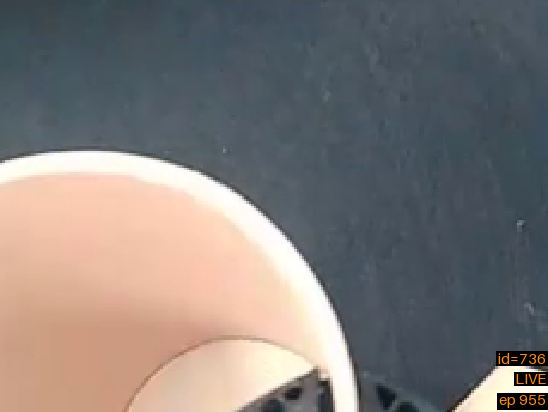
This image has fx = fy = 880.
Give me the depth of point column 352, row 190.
24.3 cm
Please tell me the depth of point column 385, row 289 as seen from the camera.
23.4 cm
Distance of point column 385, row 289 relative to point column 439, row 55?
6.8 cm
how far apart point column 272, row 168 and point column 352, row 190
2.4 cm
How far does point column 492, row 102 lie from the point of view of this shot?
23.9 cm
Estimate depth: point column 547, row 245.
22.7 cm
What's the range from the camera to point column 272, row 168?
25.1 cm
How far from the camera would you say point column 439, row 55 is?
24.7 cm
